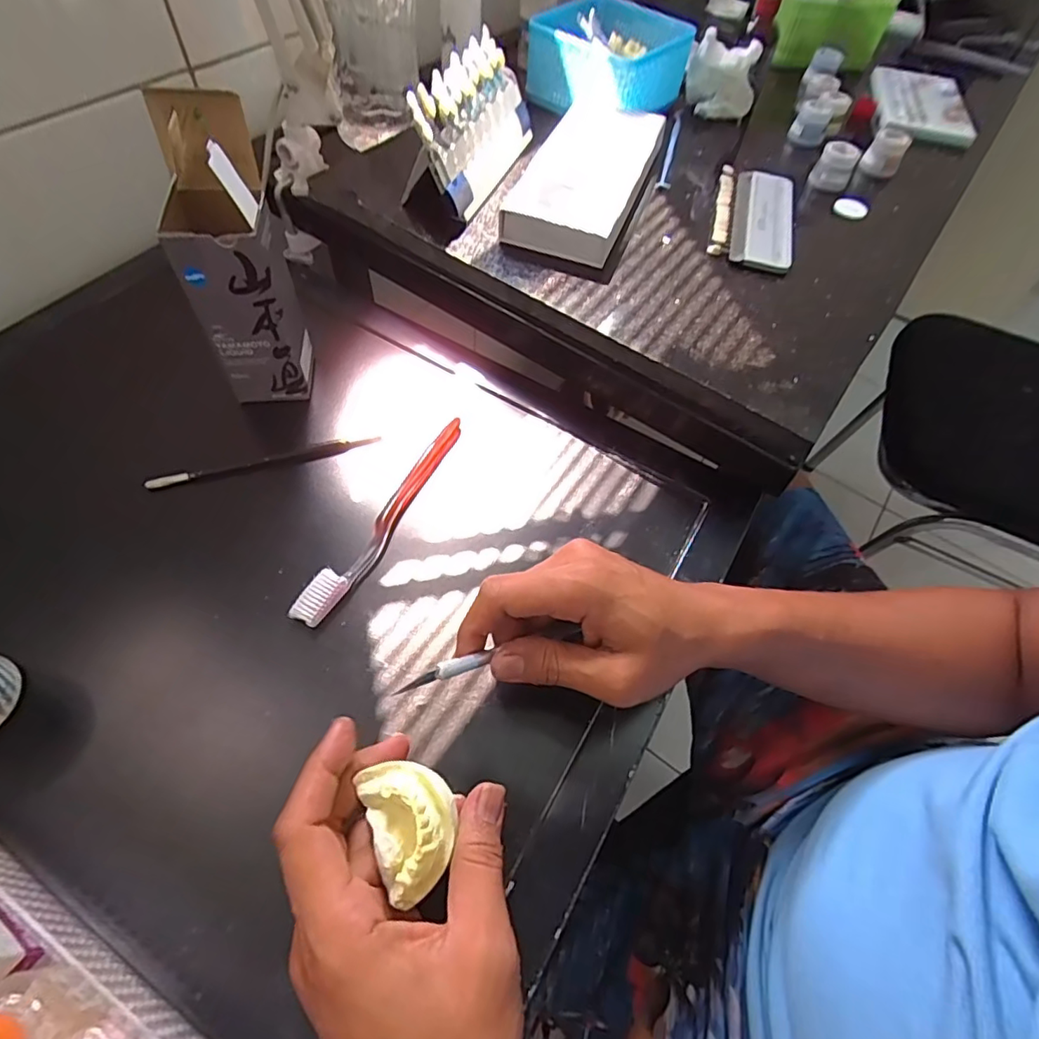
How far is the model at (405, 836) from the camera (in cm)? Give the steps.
Edges: (374, 764), (416, 906)
Real span ≈ 6.7 cm
Span in the image = √((416 − 374)² + (906 − 764)²) = 148 px
Focal length ≈ 550 px
Depth = focal length × real span ÷ span in the image = 550 × 6.7 ÷ 148 = 24.9 cm
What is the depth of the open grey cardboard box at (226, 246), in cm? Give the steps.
Edges: (175, 87), (268, 402)
Real span ≈ 22.6 cm
Span in the image = √((268 − 175)² + (402 − 87)²) = 328 px
Depth = focal length × real span ÷ span in the image = 550 × 22.6 ÷ 328 = 37.9 cm
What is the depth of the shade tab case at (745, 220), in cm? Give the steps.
Edges: (756, 170), (756, 270)
Real span ≈ 9.1 cm
Span in the image = 270 − 170 = 100 px
Depth = focal length × real span ÷ span in the image = 550 × 9.1 ÷ 100 = 50.0 cm
